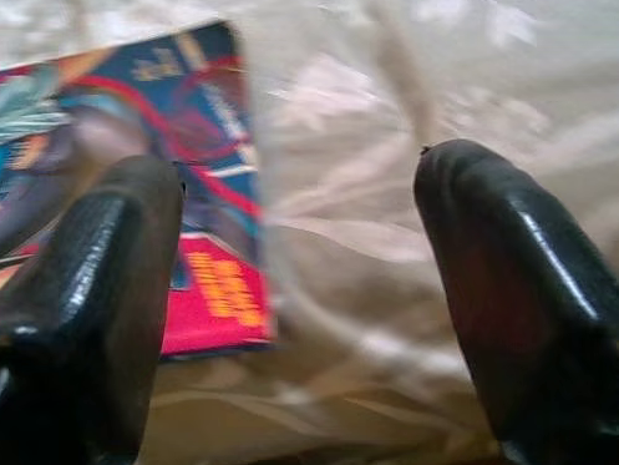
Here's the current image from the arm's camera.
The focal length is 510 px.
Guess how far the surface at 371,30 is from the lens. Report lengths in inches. 10.8 in
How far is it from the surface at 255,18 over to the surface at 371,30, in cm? 6.5 cm
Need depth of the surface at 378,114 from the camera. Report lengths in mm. 247 mm
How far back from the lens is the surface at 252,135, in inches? 8.7 in
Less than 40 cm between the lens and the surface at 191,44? Yes
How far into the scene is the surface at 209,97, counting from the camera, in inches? 9.0 in
